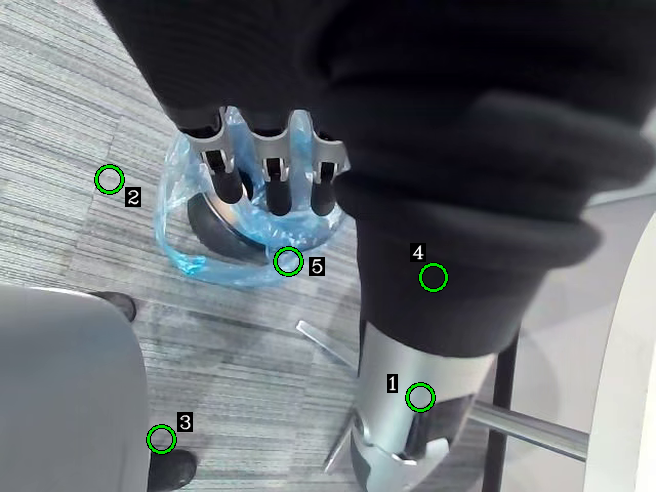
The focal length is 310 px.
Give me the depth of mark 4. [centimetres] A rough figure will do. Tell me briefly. Approximately 6 cm.
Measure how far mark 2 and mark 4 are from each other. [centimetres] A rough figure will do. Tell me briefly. I'd say 60 cm.
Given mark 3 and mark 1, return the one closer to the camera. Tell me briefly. Mark 1, it seems.
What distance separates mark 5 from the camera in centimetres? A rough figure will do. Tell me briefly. It's roughly 39 cm from the lens.
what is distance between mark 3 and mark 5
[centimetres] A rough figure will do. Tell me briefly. The distance is about 40 cm.
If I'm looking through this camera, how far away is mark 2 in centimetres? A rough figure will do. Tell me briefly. About 51 cm from the camera.
